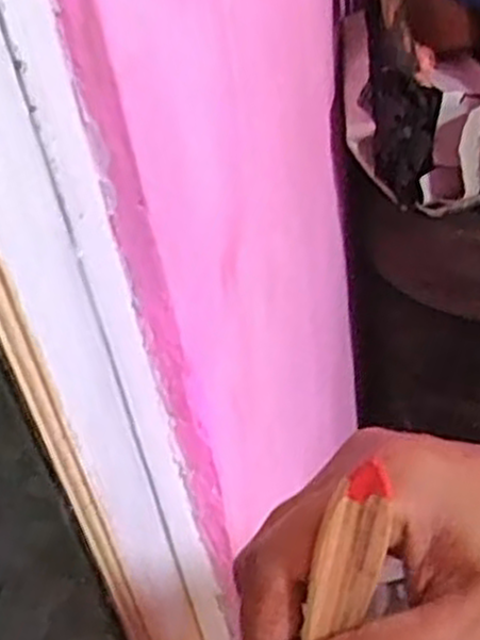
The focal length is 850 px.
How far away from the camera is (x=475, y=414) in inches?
63.52

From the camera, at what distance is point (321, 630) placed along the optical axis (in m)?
0.227

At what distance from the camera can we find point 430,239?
1341 millimetres

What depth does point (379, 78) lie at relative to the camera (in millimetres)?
1232

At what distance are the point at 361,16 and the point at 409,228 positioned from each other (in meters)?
0.356

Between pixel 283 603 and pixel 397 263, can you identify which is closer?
pixel 283 603

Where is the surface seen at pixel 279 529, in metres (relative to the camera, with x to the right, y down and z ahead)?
(0.011, 0.059, 0.236)

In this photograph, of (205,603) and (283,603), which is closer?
(283,603)

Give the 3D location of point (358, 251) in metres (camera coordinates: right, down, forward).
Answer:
(0.193, -0.110, 1.385)

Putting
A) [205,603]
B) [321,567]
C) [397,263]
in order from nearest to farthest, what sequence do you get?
1. [321,567]
2. [205,603]
3. [397,263]

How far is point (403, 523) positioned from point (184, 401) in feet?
0.931

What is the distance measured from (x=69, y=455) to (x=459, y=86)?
1080mm

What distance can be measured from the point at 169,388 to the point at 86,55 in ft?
0.623

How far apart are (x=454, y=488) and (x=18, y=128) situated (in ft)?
0.703

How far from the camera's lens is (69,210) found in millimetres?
382

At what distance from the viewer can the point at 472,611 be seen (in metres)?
0.221

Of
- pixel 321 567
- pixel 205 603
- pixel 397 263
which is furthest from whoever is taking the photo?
pixel 397 263

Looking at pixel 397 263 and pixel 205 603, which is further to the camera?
pixel 397 263

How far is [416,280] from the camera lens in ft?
4.531

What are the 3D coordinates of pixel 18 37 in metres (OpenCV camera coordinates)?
(-0.080, -0.103, 0.333)

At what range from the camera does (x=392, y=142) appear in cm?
124.4

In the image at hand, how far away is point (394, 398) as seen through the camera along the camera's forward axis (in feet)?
5.651

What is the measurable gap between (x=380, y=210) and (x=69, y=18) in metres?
1.000
